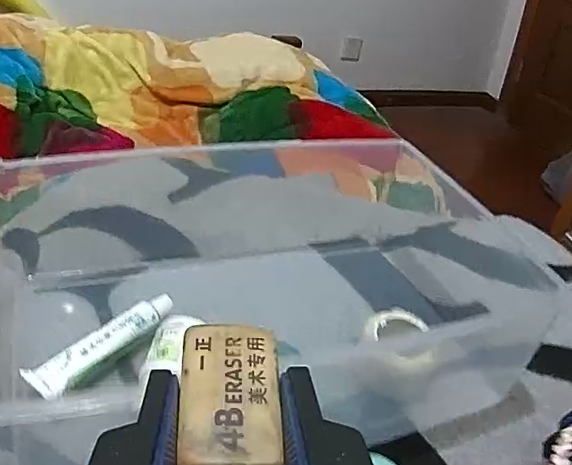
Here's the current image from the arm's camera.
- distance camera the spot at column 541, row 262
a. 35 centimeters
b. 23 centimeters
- b.
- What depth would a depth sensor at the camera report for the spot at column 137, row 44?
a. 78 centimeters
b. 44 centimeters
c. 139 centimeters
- a.
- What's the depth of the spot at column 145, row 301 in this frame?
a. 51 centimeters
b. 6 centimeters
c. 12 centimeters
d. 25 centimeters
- d.
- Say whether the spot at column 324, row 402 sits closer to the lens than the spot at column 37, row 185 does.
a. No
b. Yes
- b.
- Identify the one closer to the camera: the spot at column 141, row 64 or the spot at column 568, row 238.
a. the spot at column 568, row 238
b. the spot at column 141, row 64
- b.
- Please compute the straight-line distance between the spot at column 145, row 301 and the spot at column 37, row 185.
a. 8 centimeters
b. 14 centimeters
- a.
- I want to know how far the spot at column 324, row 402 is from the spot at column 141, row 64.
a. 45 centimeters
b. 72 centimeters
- b.
